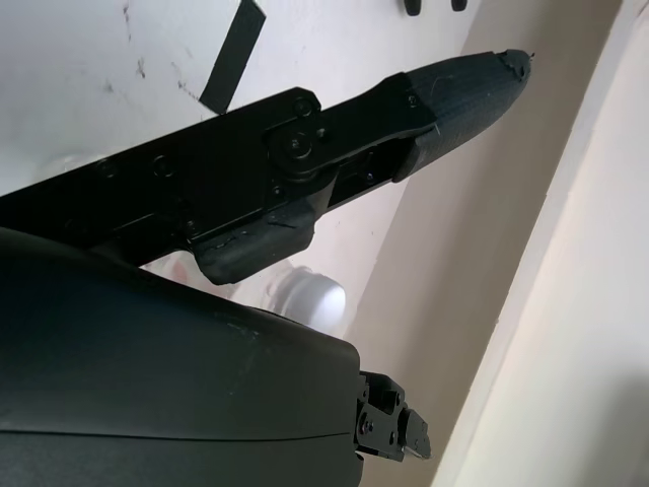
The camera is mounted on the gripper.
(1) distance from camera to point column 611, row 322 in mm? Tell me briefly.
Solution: That's 822 millimeters.
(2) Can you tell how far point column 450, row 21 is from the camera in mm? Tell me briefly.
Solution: Close to 632 millimeters.
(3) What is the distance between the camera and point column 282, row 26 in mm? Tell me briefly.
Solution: It's roughly 326 millimeters from the lens.
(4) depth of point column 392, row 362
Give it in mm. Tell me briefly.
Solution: 841 millimeters or so.
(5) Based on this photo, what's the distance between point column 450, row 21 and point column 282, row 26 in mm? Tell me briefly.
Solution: ~421 millimeters
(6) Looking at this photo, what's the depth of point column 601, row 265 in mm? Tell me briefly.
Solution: Around 810 millimeters.
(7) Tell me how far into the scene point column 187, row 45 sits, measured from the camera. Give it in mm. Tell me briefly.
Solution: About 262 millimeters from the camera.
